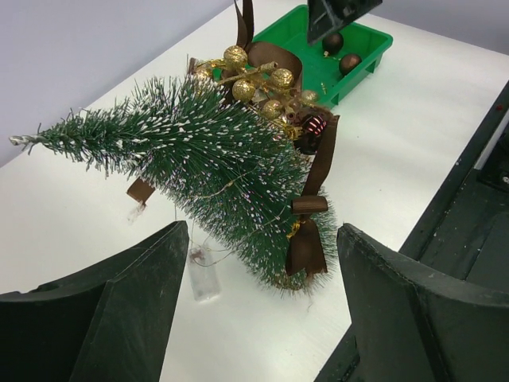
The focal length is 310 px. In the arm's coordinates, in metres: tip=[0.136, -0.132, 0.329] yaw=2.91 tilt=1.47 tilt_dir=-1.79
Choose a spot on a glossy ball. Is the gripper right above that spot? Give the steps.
Glossy ball: at (242, 91)
Spot straight below the gripper: (290, 339)
Error right in the picture ≈ -0.009 m
Error up in the picture ≈ 0.083 m
Picture right, in the arm's axes = (cos(yaw), sin(yaw)) = (cos(2.91), sin(2.91)) = (-0.973, 0.230)
Picture up, in the arm's axes = (-sin(yaw), cos(yaw)) = (-0.230, -0.973)
Move = error right * picture right + error up * picture up = -0.009 * (-0.973, 0.230) + 0.083 * (-0.230, -0.973) = (-0.010, -0.083) m
Target = tip + move = (0.136, -0.132) + (-0.010, -0.083) = (0.126, -0.215) m
Length of the move = sqrt((-0.010)^2 + (-0.083)^2) = 0.084 m
Lined up (within 0.02 m)? 0.084 >= 0.02, so no
